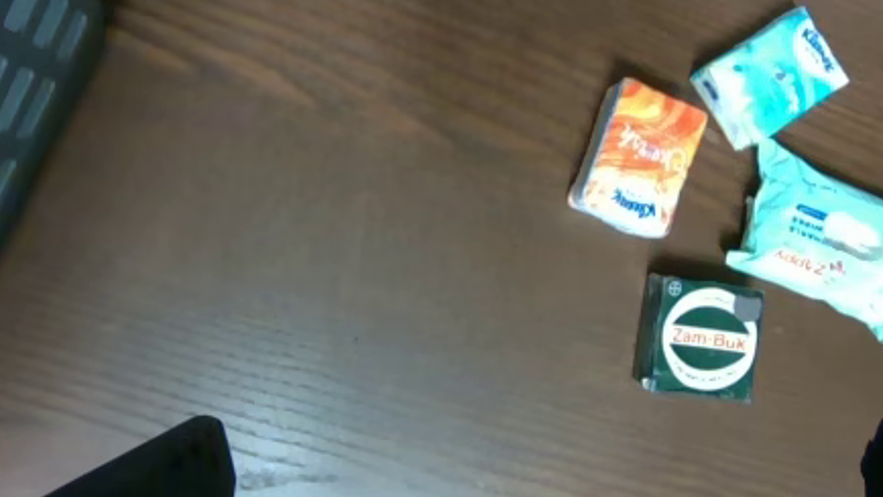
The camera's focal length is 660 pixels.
1. Always grabbing the leftmost remaining item in view, which of the teal wipes pouch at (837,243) or the orange packet at (625,190) gets picked second?
the teal wipes pouch
2. If the orange packet at (625,190) and the teal wipes pouch got mixed up and traded places, where would the teal wipes pouch sit relative to the orange packet at (625,190) afterward, left or right?
left
